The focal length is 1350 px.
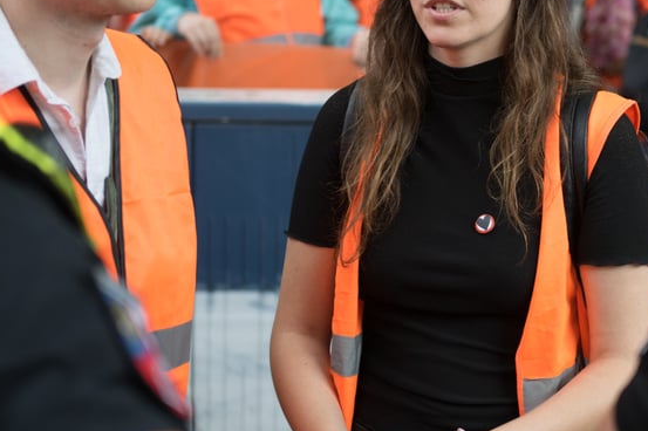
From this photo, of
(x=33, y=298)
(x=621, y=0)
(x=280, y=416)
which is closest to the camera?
(x=33, y=298)

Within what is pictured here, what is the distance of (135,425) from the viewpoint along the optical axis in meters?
1.05

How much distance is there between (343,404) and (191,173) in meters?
2.21

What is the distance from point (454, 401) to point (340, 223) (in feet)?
1.30

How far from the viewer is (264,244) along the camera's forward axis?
479cm

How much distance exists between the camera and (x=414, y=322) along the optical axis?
250 cm

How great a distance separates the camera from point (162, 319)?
2.45m

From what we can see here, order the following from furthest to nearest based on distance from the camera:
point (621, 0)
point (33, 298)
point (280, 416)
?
point (621, 0)
point (280, 416)
point (33, 298)

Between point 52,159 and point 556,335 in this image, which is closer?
point 52,159

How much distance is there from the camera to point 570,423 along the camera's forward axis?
92.9 inches

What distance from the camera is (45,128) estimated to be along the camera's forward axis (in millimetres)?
2348

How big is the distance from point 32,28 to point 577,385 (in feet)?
3.83

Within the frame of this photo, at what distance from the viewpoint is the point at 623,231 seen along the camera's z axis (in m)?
2.38

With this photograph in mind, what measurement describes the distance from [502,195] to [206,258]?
8.18 feet

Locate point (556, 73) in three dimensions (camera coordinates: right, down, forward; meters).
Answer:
(0.43, -0.27, 2.53)

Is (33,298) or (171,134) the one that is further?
(171,134)

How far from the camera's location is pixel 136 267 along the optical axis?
2400 millimetres

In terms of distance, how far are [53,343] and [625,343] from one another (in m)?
1.56

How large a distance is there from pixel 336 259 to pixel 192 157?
2197 millimetres

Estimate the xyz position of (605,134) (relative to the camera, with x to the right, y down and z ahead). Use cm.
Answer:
(50, -15, 243)

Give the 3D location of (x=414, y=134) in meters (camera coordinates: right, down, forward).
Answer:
(0.17, -0.15, 2.54)

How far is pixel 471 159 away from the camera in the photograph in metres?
2.52

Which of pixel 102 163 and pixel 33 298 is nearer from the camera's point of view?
pixel 33 298
